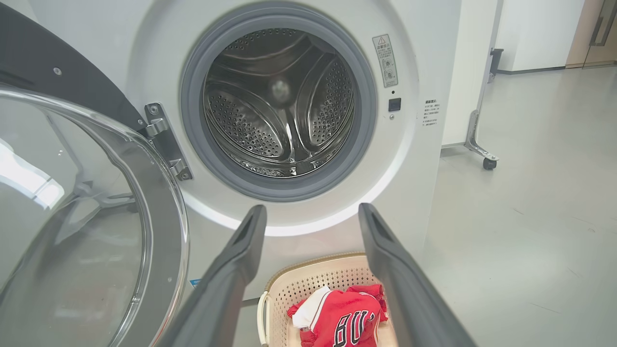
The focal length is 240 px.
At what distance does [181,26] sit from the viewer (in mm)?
299

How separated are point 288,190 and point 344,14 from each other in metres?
0.302

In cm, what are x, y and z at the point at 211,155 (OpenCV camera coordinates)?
(-16.7, -2.4, 40.6)

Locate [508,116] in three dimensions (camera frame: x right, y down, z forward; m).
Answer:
(1.310, -0.352, 1.521)

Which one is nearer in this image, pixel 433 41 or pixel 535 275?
pixel 433 41

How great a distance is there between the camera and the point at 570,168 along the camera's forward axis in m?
0.937

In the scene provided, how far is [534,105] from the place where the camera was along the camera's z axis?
166.6 cm

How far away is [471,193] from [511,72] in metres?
2.738

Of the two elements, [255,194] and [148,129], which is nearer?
[148,129]

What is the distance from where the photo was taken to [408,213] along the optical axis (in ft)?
1.628

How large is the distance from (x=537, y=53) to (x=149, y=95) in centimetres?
373.0

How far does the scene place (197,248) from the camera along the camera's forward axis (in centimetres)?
47.0

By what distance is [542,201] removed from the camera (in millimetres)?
789

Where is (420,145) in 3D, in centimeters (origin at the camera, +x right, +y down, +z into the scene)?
(19.8, -4.4, 42.2)

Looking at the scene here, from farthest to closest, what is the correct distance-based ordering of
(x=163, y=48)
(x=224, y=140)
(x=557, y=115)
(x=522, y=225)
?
(x=557, y=115) → (x=522, y=225) → (x=224, y=140) → (x=163, y=48)

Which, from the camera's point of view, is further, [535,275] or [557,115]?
[557,115]

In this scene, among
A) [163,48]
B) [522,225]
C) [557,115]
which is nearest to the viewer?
[163,48]

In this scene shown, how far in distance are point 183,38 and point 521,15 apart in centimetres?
342.2

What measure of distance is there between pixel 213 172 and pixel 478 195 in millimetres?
905

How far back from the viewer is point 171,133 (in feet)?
1.204

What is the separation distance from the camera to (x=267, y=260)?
50.8cm

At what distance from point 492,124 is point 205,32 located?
67.16 inches

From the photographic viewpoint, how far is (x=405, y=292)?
0.063 metres
